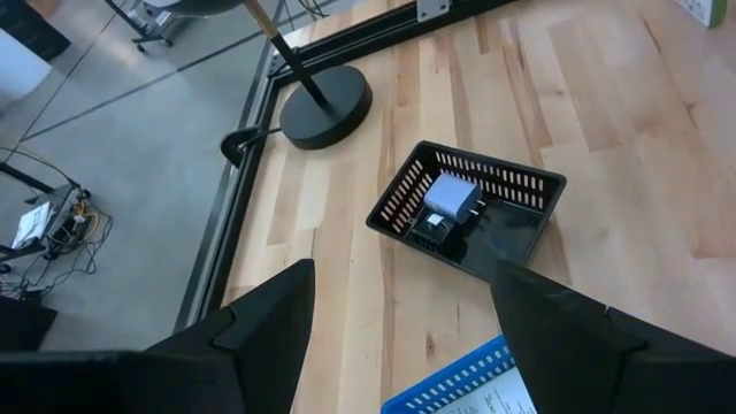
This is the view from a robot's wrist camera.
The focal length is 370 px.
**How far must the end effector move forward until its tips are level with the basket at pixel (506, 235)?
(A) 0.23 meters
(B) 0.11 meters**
(A)

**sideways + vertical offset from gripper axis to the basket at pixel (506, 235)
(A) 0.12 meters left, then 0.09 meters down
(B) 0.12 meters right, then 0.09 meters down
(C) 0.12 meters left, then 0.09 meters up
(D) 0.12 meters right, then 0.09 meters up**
(B)

